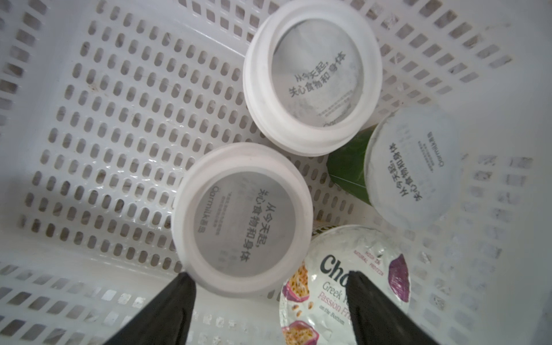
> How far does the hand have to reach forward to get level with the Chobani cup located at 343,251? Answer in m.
roughly 0.029 meters
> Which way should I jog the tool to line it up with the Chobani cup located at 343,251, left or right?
right
